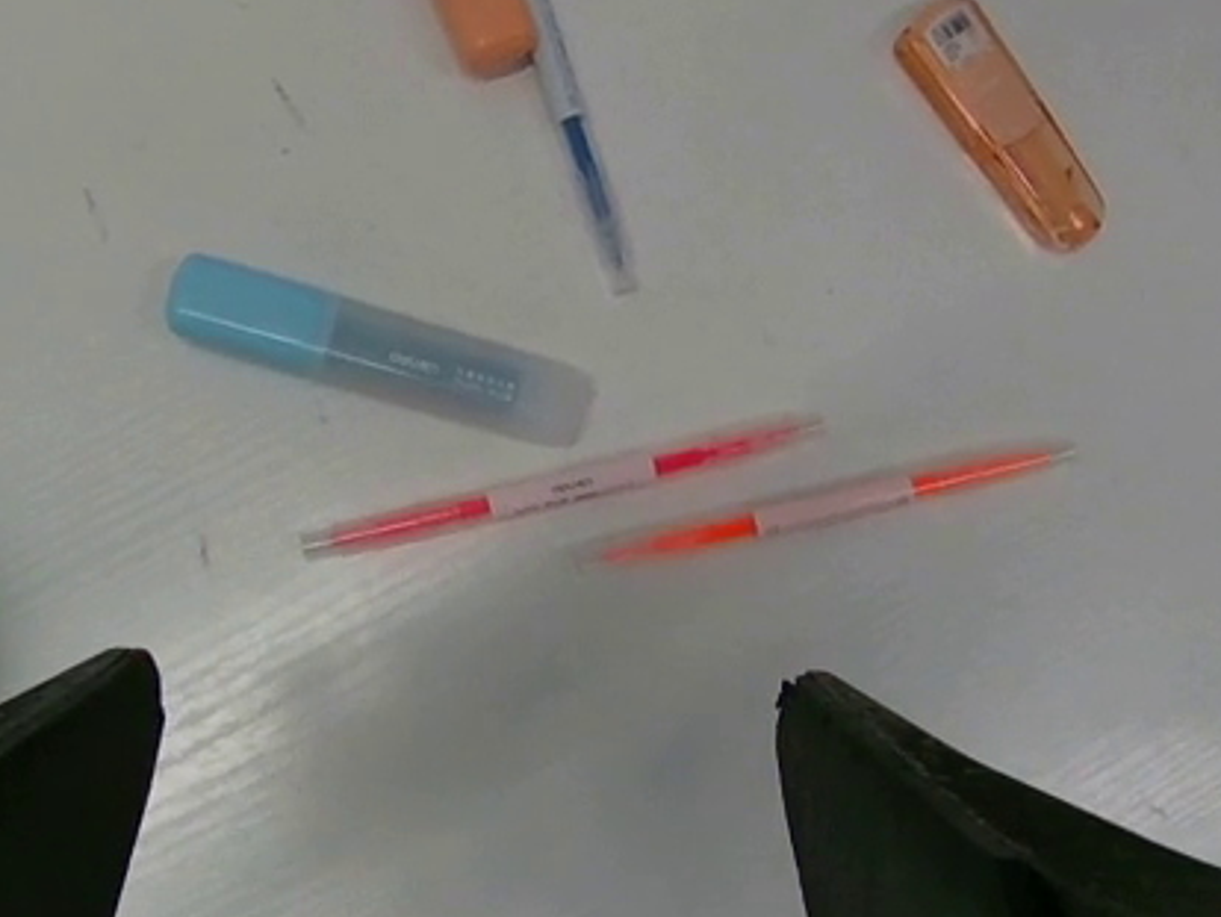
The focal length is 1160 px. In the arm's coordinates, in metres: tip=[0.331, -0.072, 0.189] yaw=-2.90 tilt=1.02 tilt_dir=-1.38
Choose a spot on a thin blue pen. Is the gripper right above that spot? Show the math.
Thin blue pen: at (550, 60)
Going straight down, the gripper lands at: (442, 702)
Gap right in the picture ≈ 0.029 m
Gap up in the picture ≈ 0.188 m
Picture right, in the arm's axes = (cos(yaw), sin(yaw)) = (cos(-2.90), sin(-2.90)) = (-0.971, -0.239)
Picture up, in the arm's axes = (-sin(yaw), cos(yaw)) = (0.239, -0.971)
Move = gap right × picture right + gap up × picture up = 0.029 × (-0.971, -0.239) + 0.188 × (0.239, -0.971) = (0.017, -0.189) m
Target = tip + move = (0.331, -0.072) + (0.017, -0.189) = (0.348, -0.261) m
Length of the move = √(0.017² + (-0.189)²) = 0.190 m
Lined up (within 0.02 m)? 0.190 ≥ 0.02, so no
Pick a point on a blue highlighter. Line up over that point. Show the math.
Blue highlighter: at (255, 314)
Going straight down, the gripper lands at: (442, 702)
Gap right in the picture ≈ -0.052 m
Gap up in the picture ≈ 0.105 m
Picture right, in the arm's axes = (cos(yaw), sin(yaw)) = (cos(-2.90), sin(-2.90)) = (-0.971, -0.239)
Picture up, in the arm's axes = (-sin(yaw), cos(yaw)) = (0.239, -0.971)
Move = gap right × picture right + gap up × picture up = -0.052 × (-0.971, -0.239) + 0.105 × (0.239, -0.971) = (0.076, -0.090) m
Target = tip + move = (0.331, -0.072) + (0.076, -0.090) = (0.407, -0.162) m
Length of the move = √(0.076² + (-0.090)²) = 0.118 m
Lined up before moving (within 0.02 m)? 0.118 ≥ 0.02, so no
